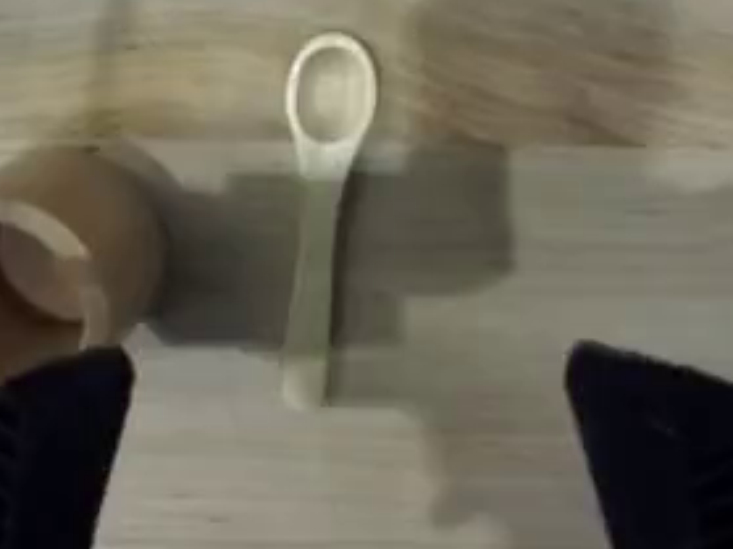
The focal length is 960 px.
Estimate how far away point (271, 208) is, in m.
0.277
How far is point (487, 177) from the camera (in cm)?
27.2
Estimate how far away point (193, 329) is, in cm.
29.0
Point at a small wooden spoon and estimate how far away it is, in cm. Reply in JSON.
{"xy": [334, 74], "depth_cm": 26.2}
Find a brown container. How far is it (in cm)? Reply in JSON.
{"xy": [19, 274], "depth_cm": 27.2}
